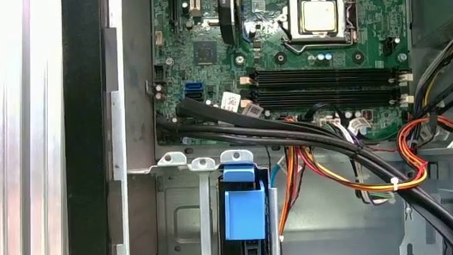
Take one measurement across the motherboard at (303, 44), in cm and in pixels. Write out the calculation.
Real size ≈ 24.4 cm
Endpoints: (153, 44), (408, 44)
Size in pixels = 408 − 153 = 255 px
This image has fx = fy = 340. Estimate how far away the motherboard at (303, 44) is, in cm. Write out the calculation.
Distance from the camera = focal length × real size / size in pixels = 340 × 24.4 / 255 = 32.5 cm
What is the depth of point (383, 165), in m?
0.255
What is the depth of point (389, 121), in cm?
32.6
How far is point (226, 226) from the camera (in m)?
0.178
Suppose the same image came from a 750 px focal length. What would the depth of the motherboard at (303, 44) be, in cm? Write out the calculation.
Distance from the camera = focal length × real size / size in pixels = 750 × 24.4 / 255 = 71.8 cm
